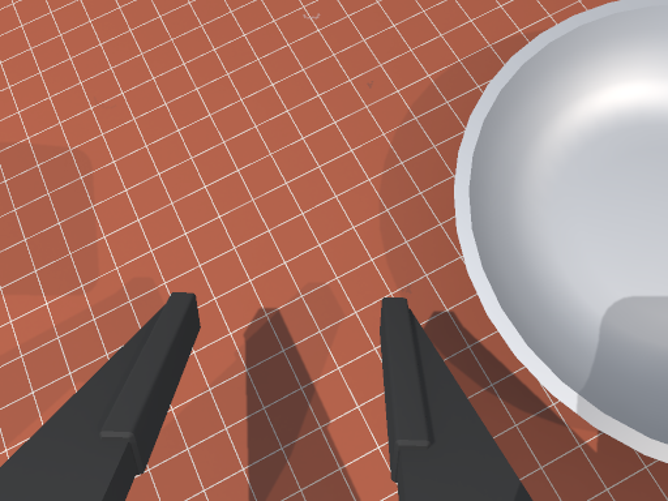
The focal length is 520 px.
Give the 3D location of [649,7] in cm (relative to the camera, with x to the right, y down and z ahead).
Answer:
(7.0, -5.4, 11.4)

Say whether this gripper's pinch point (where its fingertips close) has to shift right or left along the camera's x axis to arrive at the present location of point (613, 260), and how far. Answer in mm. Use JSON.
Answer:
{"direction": "right", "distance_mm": 70}

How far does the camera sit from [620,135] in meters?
0.122

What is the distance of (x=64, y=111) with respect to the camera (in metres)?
0.141

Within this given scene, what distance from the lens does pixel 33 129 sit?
0.459 feet

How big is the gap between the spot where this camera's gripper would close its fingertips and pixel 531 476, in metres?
0.060

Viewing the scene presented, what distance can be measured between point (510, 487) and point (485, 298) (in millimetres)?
40

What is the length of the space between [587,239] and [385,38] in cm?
7.4

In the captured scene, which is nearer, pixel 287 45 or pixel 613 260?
pixel 613 260

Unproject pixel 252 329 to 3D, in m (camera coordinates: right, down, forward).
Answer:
(-0.019, 0.018, 0.119)

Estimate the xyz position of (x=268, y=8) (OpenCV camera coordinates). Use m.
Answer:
(-0.019, -0.068, 0.146)

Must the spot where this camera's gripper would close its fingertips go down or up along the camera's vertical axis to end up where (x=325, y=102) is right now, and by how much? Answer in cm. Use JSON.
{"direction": "up", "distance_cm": 5.1}

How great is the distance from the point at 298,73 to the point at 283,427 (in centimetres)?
9.0

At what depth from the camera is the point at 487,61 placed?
0.444ft

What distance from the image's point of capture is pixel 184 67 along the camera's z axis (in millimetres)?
142

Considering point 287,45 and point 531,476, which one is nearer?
point 531,476

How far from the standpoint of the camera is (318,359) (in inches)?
4.56

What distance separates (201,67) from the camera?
0.142 metres

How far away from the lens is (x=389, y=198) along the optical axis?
0.414 ft

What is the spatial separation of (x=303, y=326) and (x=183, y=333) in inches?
1.35

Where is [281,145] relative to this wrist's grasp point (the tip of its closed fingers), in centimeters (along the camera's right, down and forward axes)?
(-0.5, -3.9, 3.3)

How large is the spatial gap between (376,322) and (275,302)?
0.078 ft

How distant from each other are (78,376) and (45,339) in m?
0.013

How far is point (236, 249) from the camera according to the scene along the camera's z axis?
0.125 m
